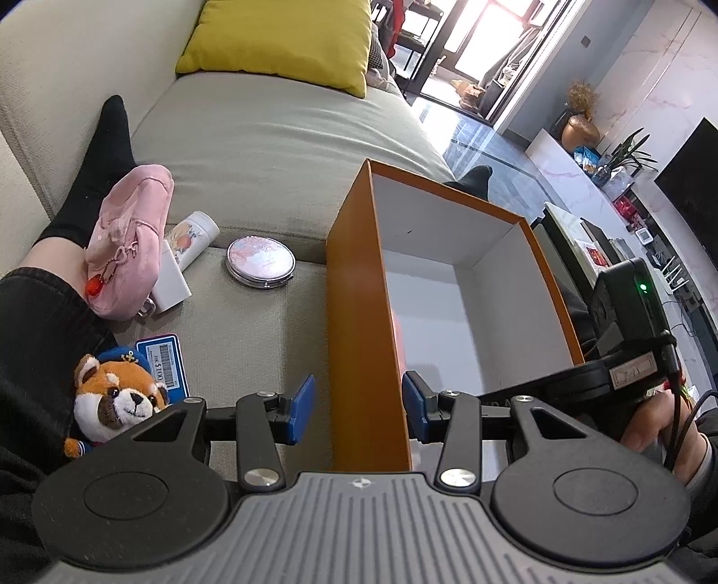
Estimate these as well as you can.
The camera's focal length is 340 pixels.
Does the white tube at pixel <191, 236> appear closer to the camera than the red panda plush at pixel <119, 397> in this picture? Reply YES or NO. NO
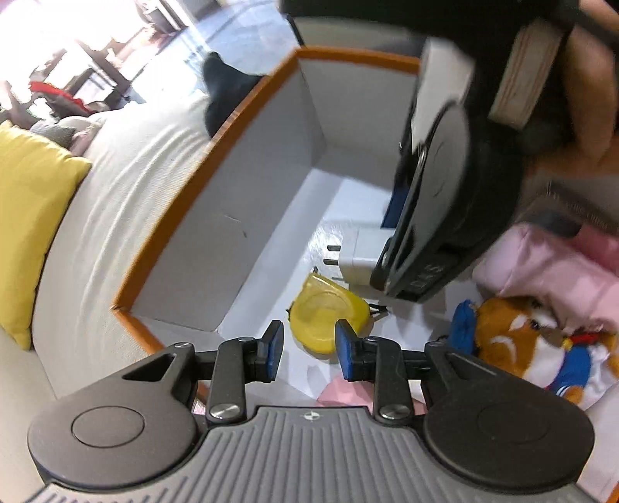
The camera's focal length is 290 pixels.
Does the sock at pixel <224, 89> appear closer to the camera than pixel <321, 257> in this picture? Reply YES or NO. NO
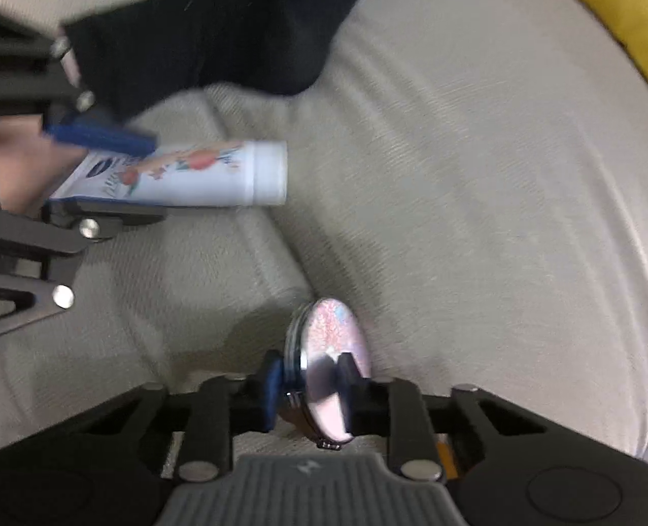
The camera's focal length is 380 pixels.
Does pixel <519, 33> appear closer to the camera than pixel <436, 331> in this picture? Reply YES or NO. NO
